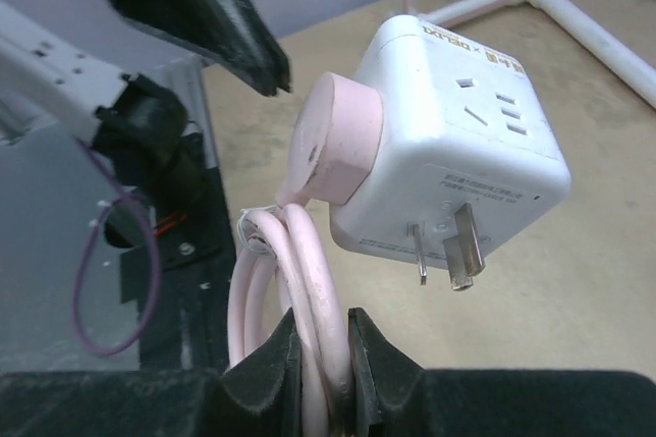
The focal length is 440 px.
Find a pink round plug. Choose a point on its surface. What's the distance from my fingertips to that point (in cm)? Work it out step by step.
Where the fingertips would meet: at (329, 300), depth ≈ 14.8 cm
Pink round plug: at (340, 119), depth ≈ 11.4 cm
Ahead = object depth - fingertip depth = 11.4 - 14.8 = -3.4 cm
Right of the fingertips ≈ 0.3 cm
Down from the fingertips ≈ -5.2 cm
Straight-line distance = sqrt(ahead^2 + right^2 + down^2) = sqrt((-3.4)^2 + 0.3^2 + (-5.2)^2) = 6.2 cm
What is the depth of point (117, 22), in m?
0.623
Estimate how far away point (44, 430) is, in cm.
3.0
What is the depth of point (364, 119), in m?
0.116
